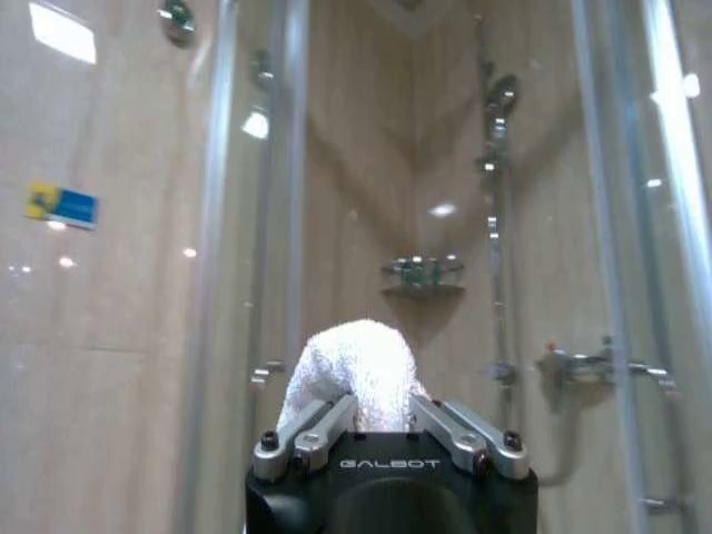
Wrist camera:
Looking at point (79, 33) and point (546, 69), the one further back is point (546, 69).
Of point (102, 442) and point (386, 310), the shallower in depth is point (102, 442).
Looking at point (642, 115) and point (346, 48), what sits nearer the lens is point (642, 115).
